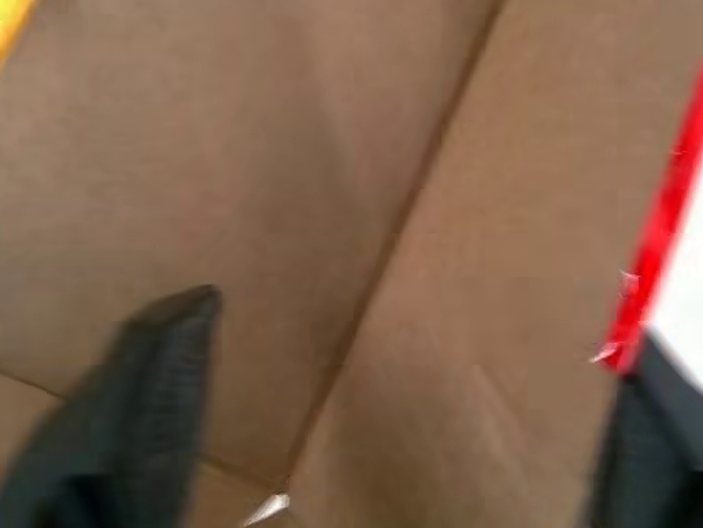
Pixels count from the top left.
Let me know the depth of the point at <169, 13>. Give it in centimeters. Close to 12.6 cm.
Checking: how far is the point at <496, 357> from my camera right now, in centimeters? Close to 7.5 cm.
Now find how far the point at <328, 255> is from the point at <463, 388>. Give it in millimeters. I get 61 mm.
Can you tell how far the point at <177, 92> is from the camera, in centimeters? 12.7 cm or so.
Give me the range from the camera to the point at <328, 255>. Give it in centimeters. I'd estimate 13.2 cm.
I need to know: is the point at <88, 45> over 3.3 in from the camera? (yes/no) Yes.
